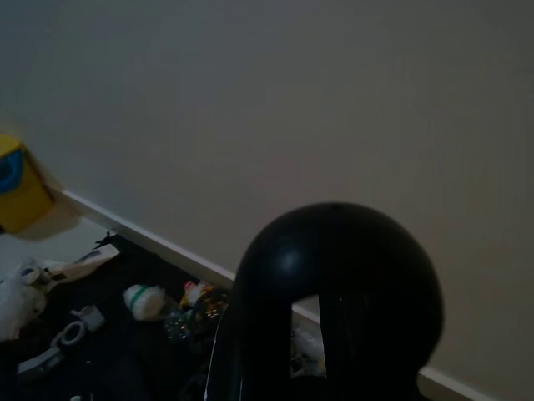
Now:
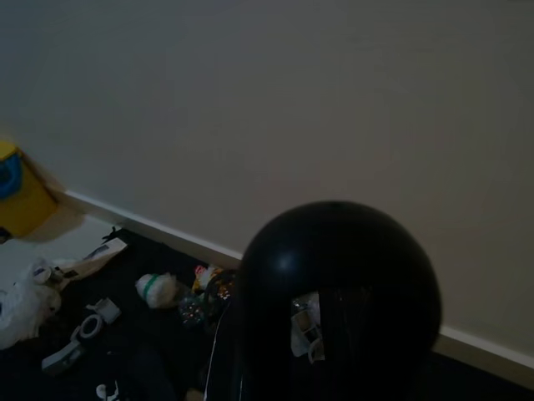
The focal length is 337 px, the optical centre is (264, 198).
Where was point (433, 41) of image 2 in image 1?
[441, 91]
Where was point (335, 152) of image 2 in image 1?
[336, 186]
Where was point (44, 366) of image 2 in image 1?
[20, 371]
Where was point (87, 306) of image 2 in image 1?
[71, 311]
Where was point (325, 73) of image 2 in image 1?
[333, 109]
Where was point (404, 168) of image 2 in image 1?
[403, 209]
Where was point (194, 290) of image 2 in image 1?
[182, 305]
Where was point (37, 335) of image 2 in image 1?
[17, 337]
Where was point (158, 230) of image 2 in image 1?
[152, 240]
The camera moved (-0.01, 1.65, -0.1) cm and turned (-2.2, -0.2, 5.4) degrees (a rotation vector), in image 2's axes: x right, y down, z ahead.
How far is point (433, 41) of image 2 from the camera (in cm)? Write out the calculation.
In image 1: (441, 91)
Lens distortion: small
With the camera's turn undone = (441, 91) rotated by (2.2, 0.2, -5.4) degrees = (433, 60)
Disparity in y = 60 - 41 = 19 px
Pixels from centre = 60 - 198 = -138 px
Depth = (focal length · move down - pixels from centre · move ahead) / disparity = (337 · 1.65 - (-138) · (-0.1)) / 19 = (556.05 - 13.8) / 19 = 542.25 / 19 = 28.5 cm
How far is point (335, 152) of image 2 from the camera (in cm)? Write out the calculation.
In image 1: (336, 186)
Lens distortion: small
With the camera's turn undone = (336, 186) rotated by (2.2, 0.2, -5.4) degrees = (335, 166)
Disparity in y = 166 - 152 = 14 px
Pixels from centre = 166 - 198 = -32 px
Depth = (focal length · move down - pixels from centre · move ahead) / disparity = (337 · 1.65 - (-32) · (-0.1)) / 14 = (556.05 - 3.2) / 14 = 552.85 / 14 = 39.5 cm
